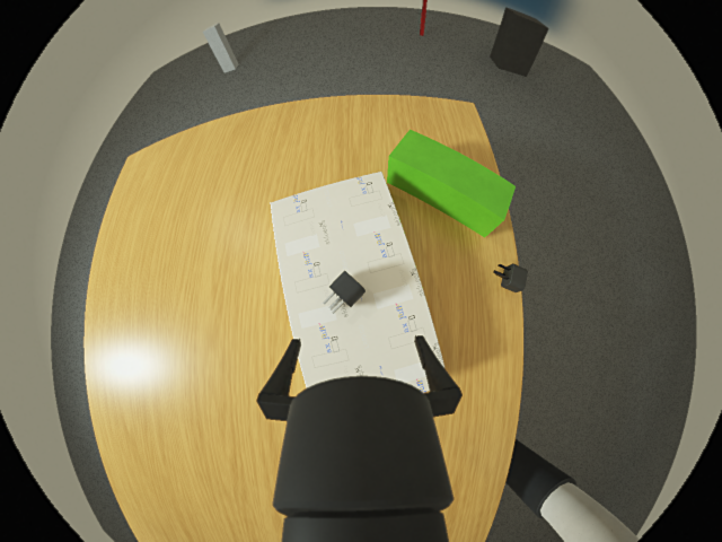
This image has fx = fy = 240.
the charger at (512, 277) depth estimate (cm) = 26
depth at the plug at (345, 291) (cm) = 22
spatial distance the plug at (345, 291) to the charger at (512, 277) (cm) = 20
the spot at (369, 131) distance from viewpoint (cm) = 35
